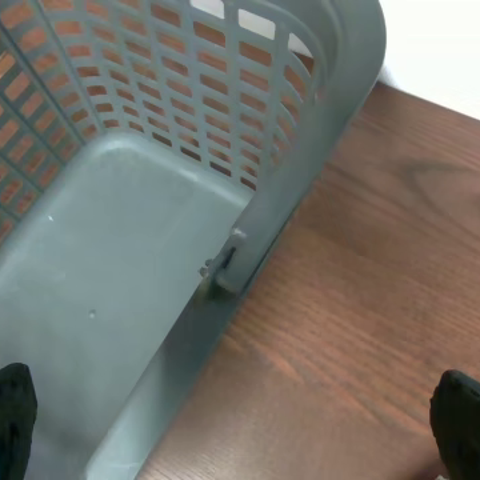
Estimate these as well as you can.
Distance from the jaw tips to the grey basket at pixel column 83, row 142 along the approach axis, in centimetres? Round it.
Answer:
38 centimetres
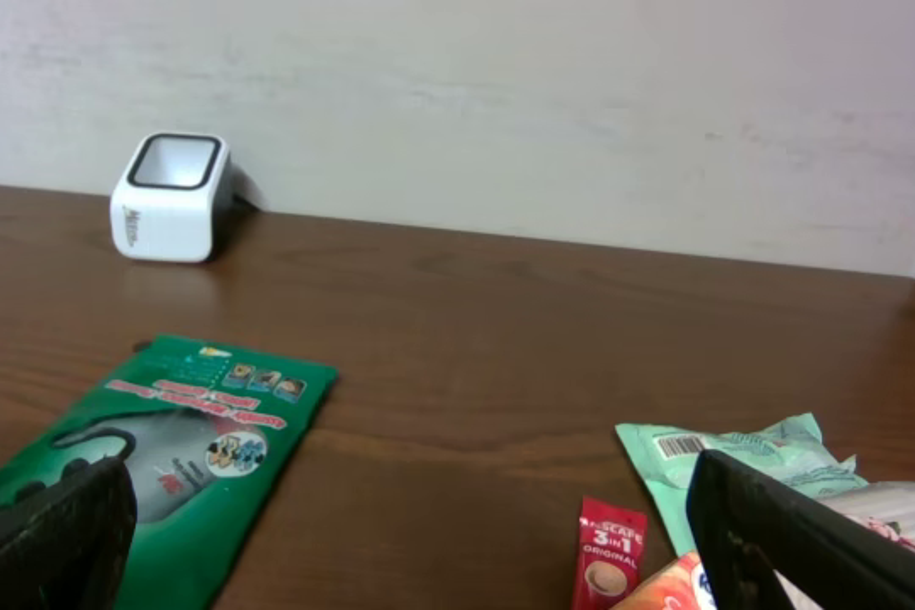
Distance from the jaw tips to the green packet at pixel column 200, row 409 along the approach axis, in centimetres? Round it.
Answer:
19 centimetres
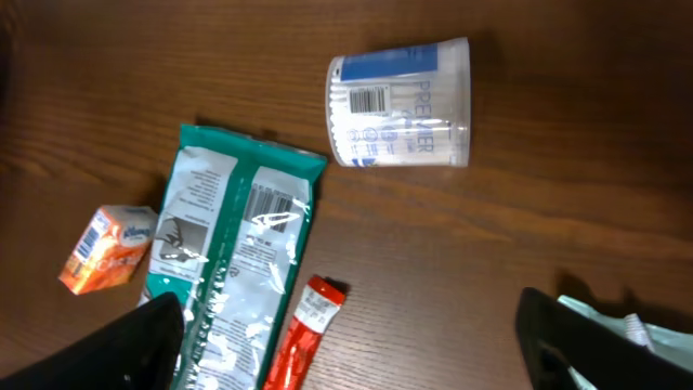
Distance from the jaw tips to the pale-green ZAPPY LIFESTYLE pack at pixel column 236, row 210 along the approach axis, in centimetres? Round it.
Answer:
18 centimetres
